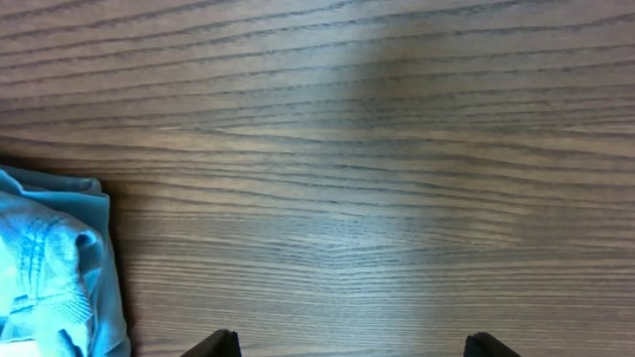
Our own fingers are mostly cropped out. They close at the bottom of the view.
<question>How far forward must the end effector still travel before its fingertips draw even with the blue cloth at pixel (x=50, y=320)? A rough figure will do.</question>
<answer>Around 10 cm to go.</answer>
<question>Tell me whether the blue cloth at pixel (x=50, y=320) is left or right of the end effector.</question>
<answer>Left, that's it.</answer>
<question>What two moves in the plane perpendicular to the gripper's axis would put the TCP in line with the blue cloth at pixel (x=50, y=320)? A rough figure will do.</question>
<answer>Move the gripper 17 cm left and 8 cm down.</answer>
